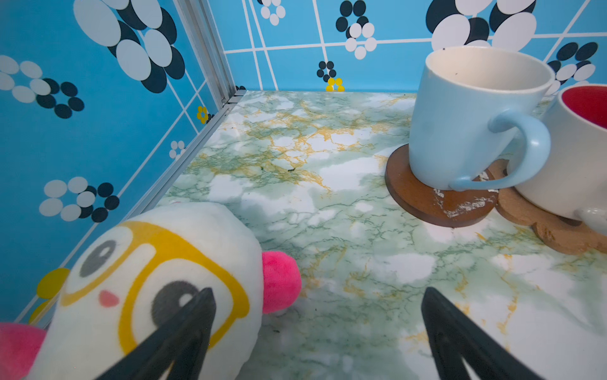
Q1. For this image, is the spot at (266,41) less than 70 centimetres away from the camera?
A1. Yes.

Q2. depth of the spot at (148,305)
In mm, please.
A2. Estimated at 101 millimetres.

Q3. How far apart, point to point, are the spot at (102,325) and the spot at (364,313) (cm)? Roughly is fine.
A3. It's about 16 centimetres.

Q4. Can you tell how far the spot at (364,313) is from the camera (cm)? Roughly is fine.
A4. 17 centimetres, roughly.

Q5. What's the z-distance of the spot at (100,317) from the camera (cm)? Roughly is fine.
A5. 10 centimetres, roughly.

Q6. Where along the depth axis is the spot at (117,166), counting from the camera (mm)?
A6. It's 270 millimetres away.

